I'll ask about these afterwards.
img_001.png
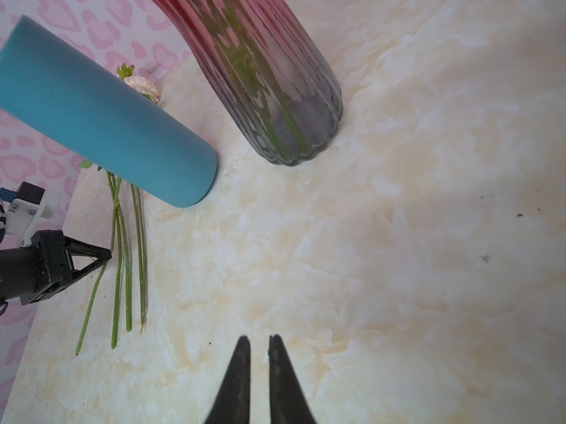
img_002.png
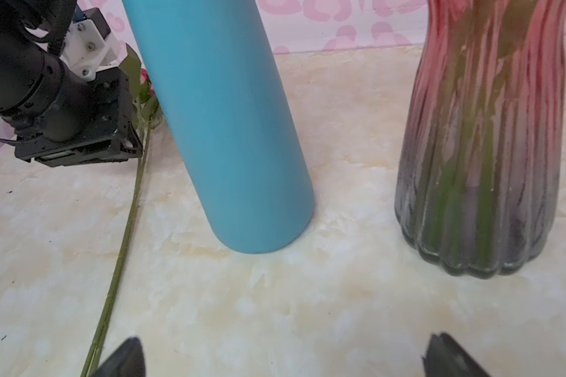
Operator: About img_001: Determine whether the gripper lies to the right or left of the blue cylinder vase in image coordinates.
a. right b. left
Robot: a.
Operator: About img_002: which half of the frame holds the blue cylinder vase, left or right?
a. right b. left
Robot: b.
